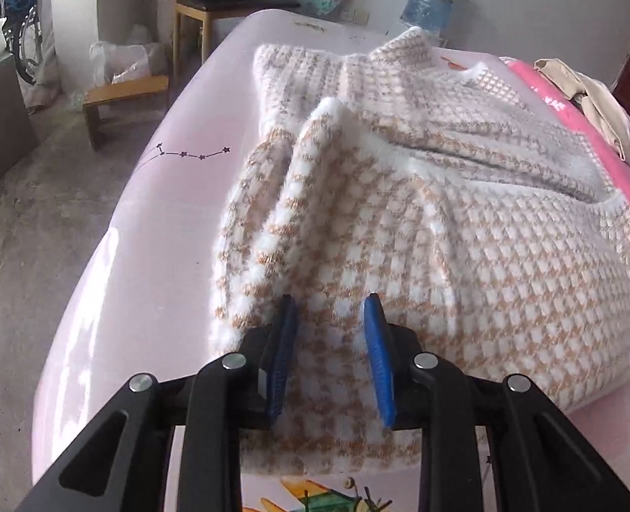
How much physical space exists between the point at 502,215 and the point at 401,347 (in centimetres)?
14.1

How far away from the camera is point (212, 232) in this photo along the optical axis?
164 millimetres

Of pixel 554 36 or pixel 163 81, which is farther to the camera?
pixel 554 36

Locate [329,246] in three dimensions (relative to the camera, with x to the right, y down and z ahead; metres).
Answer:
(0.007, -0.005, 0.151)

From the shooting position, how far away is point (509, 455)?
50 mm

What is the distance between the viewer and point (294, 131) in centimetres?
17.8

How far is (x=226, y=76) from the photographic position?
0.271m

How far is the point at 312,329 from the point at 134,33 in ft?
5.508

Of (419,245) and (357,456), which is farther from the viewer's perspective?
(419,245)

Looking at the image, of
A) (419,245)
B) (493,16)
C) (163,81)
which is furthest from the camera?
(493,16)

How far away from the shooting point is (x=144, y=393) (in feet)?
0.216

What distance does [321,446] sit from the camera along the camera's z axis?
0.101 meters

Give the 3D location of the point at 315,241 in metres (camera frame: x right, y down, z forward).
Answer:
(0.000, -0.007, 0.148)

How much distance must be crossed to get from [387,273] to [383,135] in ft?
0.376

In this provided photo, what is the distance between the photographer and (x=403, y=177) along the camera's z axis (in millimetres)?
185

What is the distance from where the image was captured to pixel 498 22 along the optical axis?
133.5cm

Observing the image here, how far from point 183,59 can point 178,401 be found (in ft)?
5.107

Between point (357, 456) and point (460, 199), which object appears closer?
point (357, 456)

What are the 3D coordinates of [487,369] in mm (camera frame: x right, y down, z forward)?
(81, 56, 126)

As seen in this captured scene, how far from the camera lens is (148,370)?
0.119 meters

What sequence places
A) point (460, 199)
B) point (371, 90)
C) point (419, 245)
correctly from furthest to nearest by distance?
point (371, 90), point (460, 199), point (419, 245)

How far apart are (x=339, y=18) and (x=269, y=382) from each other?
6.356 feet

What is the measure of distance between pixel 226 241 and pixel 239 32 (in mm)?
417
